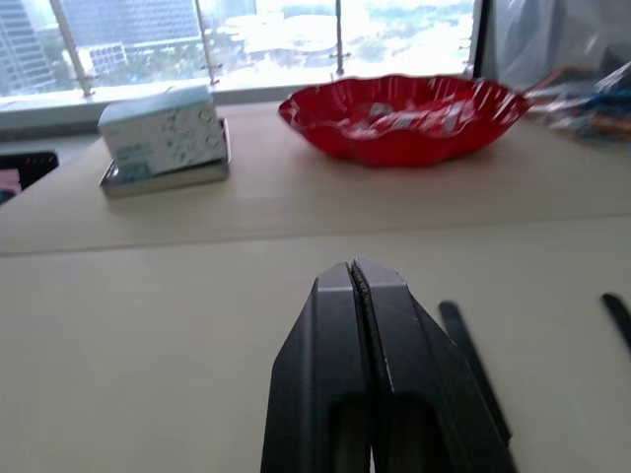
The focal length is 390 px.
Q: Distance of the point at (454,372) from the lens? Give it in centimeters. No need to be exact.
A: 6 centimeters
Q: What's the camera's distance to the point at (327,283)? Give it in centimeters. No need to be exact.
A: 8 centimeters
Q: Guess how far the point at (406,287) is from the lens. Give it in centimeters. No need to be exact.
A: 8 centimeters
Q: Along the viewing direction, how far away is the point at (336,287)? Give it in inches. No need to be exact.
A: 3 inches
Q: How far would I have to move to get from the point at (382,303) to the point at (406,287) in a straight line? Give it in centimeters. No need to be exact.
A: 1 centimeter
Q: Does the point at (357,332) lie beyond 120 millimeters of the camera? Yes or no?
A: no
